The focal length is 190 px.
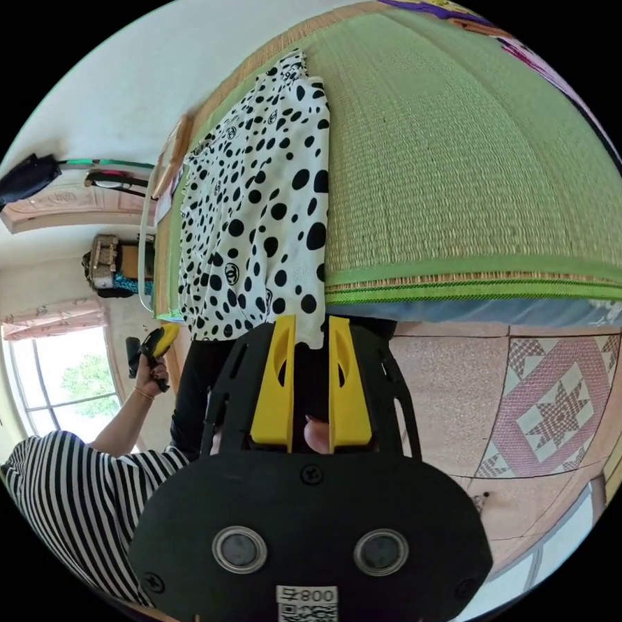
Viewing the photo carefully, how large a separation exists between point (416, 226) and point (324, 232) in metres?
0.093

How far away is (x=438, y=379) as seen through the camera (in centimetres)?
59.7

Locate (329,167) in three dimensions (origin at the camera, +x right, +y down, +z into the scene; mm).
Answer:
(22, -175, 200)

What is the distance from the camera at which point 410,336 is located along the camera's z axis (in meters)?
0.670

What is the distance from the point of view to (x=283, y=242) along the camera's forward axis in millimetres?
230

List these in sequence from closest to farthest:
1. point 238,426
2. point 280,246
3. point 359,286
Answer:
point 238,426 < point 359,286 < point 280,246

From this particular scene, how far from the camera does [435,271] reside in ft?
0.461

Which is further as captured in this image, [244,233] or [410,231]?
[244,233]

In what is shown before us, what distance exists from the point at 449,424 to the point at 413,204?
0.796 meters

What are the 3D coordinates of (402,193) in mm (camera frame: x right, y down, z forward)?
(85, -111, 153)

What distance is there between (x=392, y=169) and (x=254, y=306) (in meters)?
0.237

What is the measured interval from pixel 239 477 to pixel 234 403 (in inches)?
1.18

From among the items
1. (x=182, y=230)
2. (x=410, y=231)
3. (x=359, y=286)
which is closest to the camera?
(x=410, y=231)

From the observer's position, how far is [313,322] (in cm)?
20.0

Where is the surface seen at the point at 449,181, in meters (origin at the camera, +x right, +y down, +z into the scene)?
(0.122, -0.118, 0.125)

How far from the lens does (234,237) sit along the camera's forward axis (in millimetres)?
290

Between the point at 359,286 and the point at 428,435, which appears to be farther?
the point at 428,435

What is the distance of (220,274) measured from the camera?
31.4cm

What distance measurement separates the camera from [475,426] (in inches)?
18.99

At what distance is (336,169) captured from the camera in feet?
0.637

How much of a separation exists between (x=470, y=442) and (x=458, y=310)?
0.774 m

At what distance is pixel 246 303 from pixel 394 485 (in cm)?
27.5

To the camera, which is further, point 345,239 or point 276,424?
point 345,239
